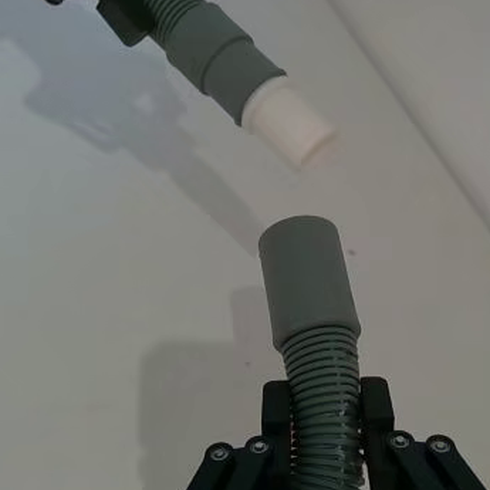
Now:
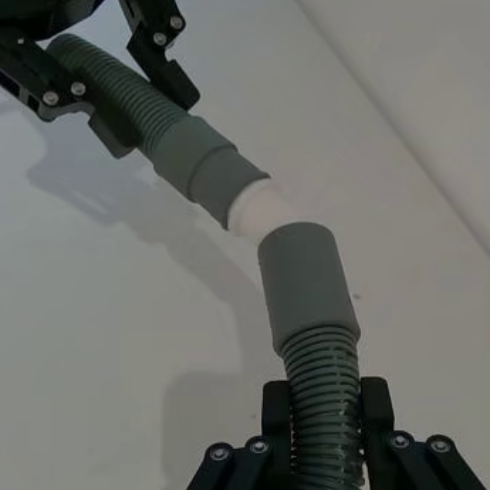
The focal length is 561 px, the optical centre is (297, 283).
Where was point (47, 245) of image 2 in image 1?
[44, 171]
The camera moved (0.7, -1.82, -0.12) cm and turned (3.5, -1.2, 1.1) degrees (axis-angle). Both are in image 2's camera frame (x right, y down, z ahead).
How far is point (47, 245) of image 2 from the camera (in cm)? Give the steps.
Same point in image 1: (44, 171)
Lens distortion: small
Without the rotation = (44, 171) rotated by (-3.5, 1.2, -1.1) degrees = (59, 212)
Parallax in y = 212 - 245 = -33 px
Pixels from centre = 212 - 283 = -71 px
Depth = (focal length * move down - pixels from centre * move ahead) / parallax = (561 * (-1.82) - (-71) * (-0.12)) / (-33) = (-1021.02 - 8.52) / (-33) = -1029.54 / (-33) = 31.2 cm
